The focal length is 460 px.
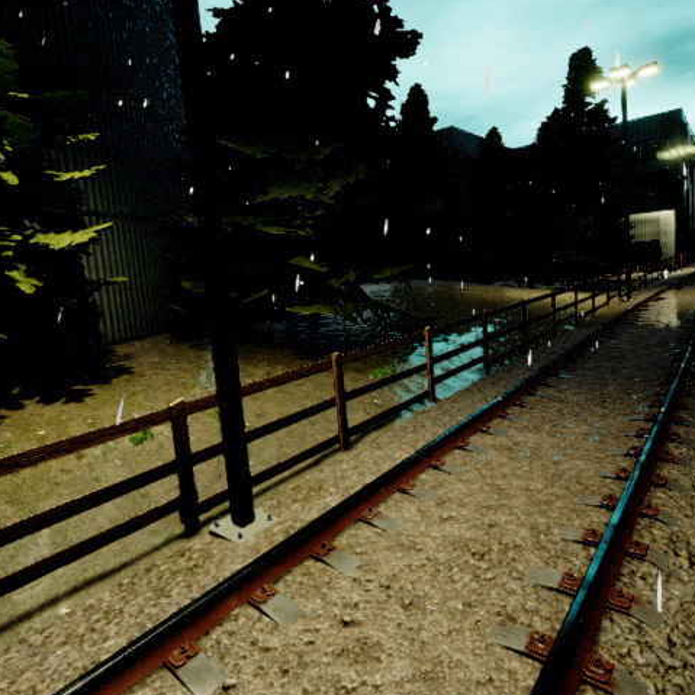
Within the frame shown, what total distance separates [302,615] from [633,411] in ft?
19.5

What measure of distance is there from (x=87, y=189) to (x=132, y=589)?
9350mm

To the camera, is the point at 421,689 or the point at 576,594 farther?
the point at 576,594

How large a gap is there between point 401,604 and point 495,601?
0.67 metres

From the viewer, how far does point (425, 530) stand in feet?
14.6

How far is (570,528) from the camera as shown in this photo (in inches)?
169

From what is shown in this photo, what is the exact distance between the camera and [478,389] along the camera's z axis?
362 inches

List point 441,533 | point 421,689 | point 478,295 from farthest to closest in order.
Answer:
point 478,295
point 441,533
point 421,689

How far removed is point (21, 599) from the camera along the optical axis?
3.98 m

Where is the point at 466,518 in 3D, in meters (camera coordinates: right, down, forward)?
(1.12, 1.62, 4.60)

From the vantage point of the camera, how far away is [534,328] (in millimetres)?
15138

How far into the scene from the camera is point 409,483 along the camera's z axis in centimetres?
521

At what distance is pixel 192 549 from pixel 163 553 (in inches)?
13.3

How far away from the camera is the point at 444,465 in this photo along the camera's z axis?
5.70 metres

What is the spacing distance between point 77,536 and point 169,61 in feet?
45.5

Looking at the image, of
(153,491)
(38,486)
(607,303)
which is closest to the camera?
(38,486)

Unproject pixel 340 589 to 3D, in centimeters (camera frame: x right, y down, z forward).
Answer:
(-7, 186, 371)

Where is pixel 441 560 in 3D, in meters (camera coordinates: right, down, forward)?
(0.76, 1.75, 3.99)

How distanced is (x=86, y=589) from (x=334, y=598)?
228 centimetres

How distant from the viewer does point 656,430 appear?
582cm

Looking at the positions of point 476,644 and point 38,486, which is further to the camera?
point 38,486

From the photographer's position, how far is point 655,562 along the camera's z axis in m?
3.79

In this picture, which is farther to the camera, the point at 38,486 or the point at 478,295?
the point at 478,295
